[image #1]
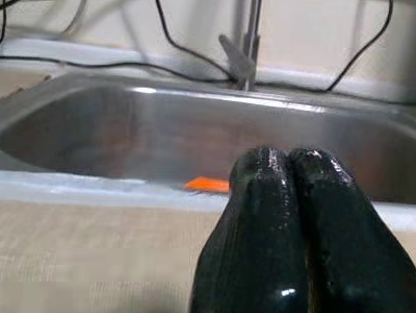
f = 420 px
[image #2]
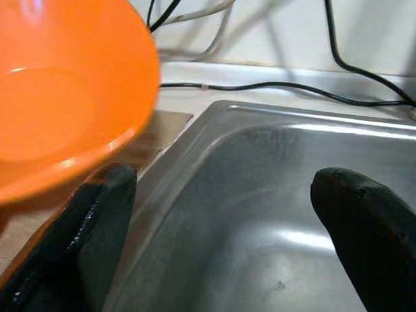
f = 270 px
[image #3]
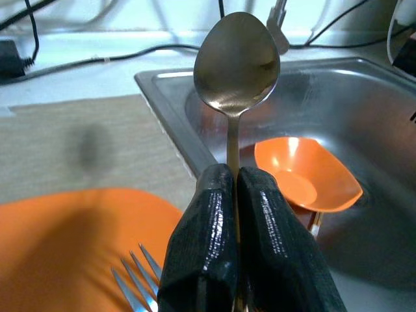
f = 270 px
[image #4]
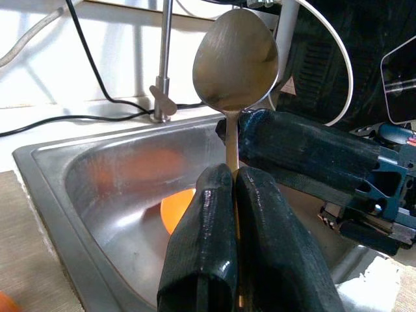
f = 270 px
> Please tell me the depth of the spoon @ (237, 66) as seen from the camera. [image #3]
12.7 cm.
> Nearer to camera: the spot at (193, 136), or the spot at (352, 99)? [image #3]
The spot at (193, 136).
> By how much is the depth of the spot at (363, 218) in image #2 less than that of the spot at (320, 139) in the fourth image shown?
5.0 cm.
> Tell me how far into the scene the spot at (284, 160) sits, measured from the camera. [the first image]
9.0 cm.
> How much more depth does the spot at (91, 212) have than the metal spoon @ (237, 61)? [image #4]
29.3 cm.
